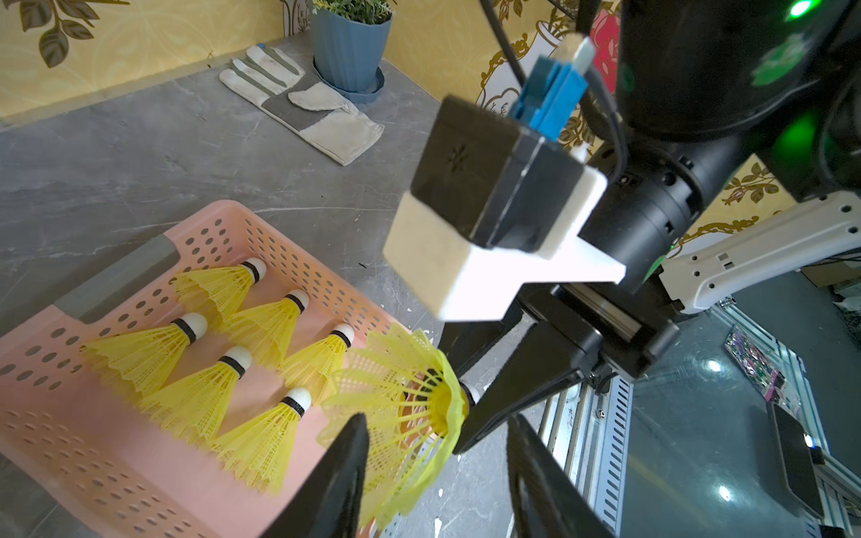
### To get the glove out of the picture by the shortest sideways route, do I slide it left or right?
left

### Pushing the yellow-green shuttlecock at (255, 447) from its right side in the image, would it travel toward the edge or the middle of the photo?
the edge

### Moving the yellow-green shuttlecock away from the photo's centre by pulling: which side is the puller on, left or right?
left

### Pushing it toward the image centre, which direction does the glove go: left or right?
right

### Sorting objects by depth in ascending order, with depth measured from the camera, which comes last, the glove or the yellow-green shuttlecock?
the glove

### If you crop this photo a little at a time from the top edge, which of the glove or the yellow-green shuttlecock gets cut off first?
the glove

